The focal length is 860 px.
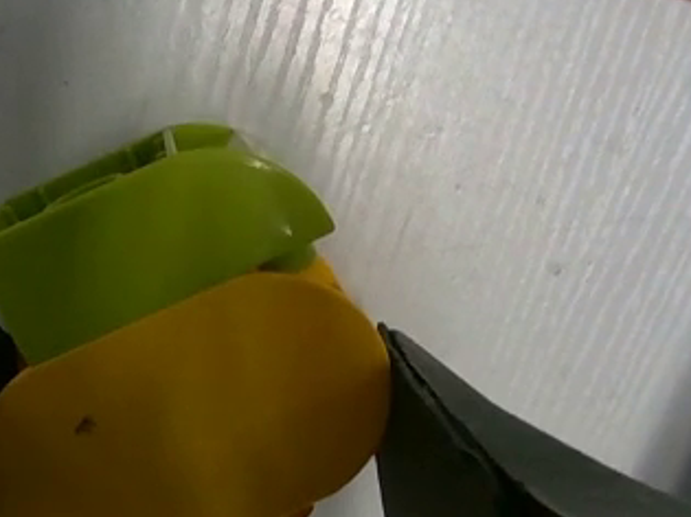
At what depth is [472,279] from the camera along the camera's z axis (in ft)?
0.54

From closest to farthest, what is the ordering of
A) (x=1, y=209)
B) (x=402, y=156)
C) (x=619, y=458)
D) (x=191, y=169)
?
1. (x=191, y=169)
2. (x=1, y=209)
3. (x=402, y=156)
4. (x=619, y=458)

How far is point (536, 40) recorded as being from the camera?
0.503 ft

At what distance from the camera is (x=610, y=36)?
156 millimetres

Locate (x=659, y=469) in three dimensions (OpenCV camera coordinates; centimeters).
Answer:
(6.4, 4.4, 18.7)

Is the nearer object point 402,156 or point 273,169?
point 273,169

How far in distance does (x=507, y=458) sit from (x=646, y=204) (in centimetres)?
9.1

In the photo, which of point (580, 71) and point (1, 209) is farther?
point (580, 71)

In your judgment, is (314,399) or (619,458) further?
(619,458)

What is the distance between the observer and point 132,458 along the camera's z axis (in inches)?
4.65

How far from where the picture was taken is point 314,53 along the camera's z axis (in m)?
0.14

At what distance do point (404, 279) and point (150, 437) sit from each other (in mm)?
61

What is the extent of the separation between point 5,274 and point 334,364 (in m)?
0.05

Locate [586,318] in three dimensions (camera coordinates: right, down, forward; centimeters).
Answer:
(4.5, 1.2, 17.2)

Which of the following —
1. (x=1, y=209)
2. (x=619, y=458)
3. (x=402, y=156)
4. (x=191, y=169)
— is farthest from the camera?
(x=619, y=458)

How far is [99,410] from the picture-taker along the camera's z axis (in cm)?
11.5

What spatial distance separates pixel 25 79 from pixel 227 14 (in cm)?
3.5

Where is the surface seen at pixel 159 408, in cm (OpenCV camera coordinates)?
(-2.6, 2.1, 11.7)

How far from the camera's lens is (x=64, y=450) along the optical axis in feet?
0.38

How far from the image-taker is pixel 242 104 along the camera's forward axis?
0.473 feet

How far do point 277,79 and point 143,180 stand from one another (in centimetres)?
4.2

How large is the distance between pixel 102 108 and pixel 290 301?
4.9cm

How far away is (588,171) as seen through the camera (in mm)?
163
